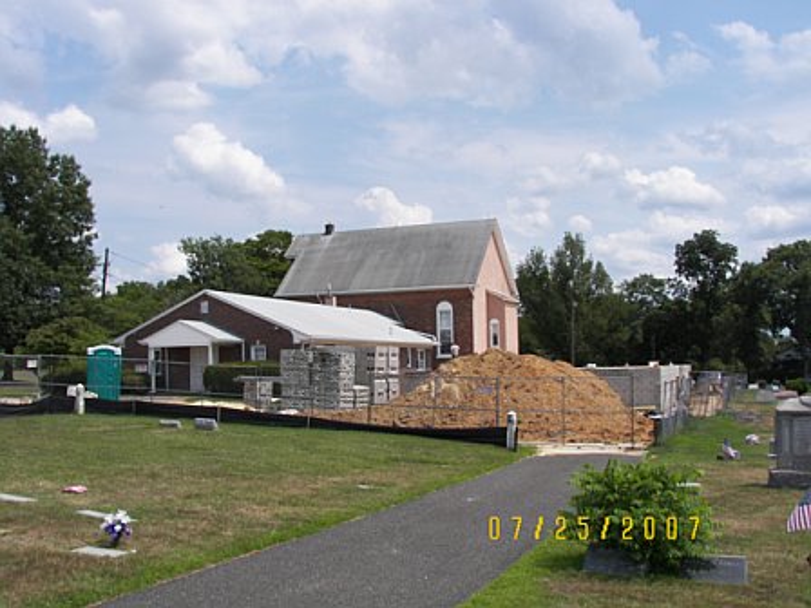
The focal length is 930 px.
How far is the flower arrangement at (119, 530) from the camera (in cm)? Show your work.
Endpoints: (108, 541), (133, 519)
True size ≈ 32.4 cm
Apparent size = √((133 - 108)² + (541 - 519)²) = 33 px
Depth = focal length × true size / apparent size = 930 × 32.4 / 33 = 913.1 cm
